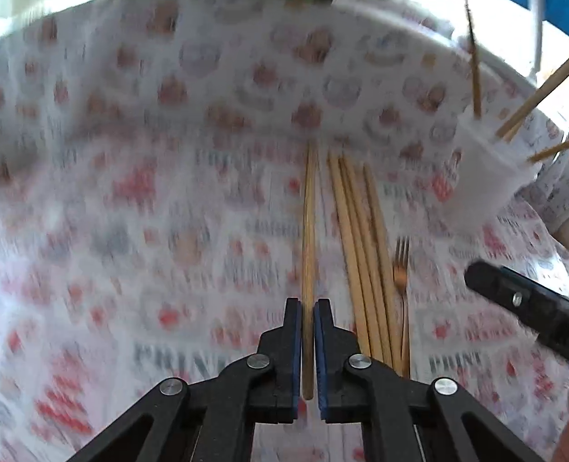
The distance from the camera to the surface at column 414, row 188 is 26 cm.
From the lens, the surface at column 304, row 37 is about 19 cm away.
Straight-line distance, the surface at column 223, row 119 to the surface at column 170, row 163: 7 cm.
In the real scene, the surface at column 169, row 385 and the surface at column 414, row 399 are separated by 7 cm, point to point.
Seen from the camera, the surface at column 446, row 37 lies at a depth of 25 cm.
